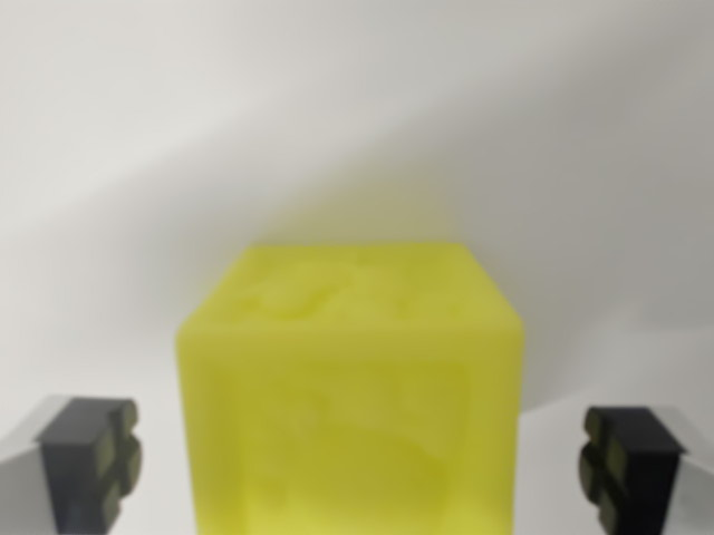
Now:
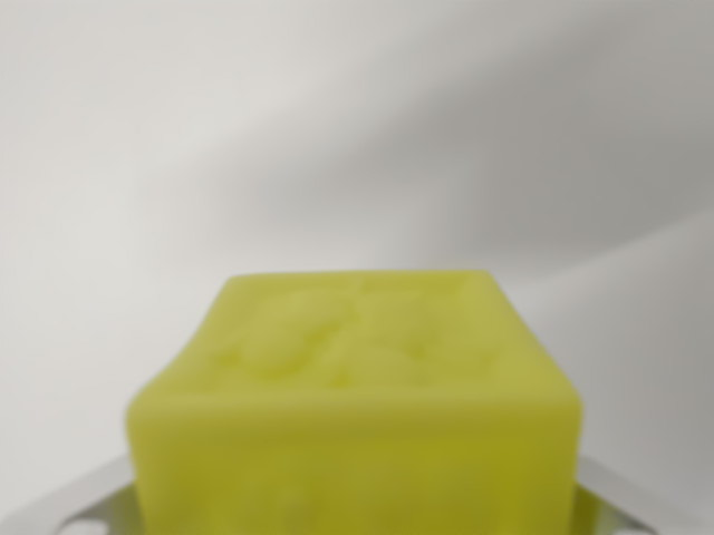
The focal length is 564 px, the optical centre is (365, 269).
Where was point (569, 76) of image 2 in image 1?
[690, 58]
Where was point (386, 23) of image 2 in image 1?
out of view
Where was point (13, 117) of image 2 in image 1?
out of view
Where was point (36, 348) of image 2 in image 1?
out of view
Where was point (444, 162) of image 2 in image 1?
[486, 193]
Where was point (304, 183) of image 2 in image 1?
[267, 225]
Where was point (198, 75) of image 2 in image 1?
[92, 55]
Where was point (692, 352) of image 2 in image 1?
out of view
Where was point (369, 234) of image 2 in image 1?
hidden
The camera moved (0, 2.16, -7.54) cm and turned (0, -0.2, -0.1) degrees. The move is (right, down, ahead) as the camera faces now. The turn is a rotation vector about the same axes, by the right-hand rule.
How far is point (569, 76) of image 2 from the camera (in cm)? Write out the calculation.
Match in image 1: (690, 58)
Lens distortion: small
With the camera's turn undone = (690, 58) rotated by (0, 0.2, 0.1) degrees = (693, 58)
Shift in x = 693 - 569 = 124 px
Pixels from centre = 693 - 365 = 328 px
Depth = (focal length × move right - pixels from centre × move ahead) / shift = (564 × 0 - 328 × (-7.54)) / 124 = (0 - (-2473.12)) / 124 = 2473.12 / 124 = 19.9 cm
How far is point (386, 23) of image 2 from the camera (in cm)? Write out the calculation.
Match in image 1: out of view, so can't triangulate
Depth ≈ 19.4 cm
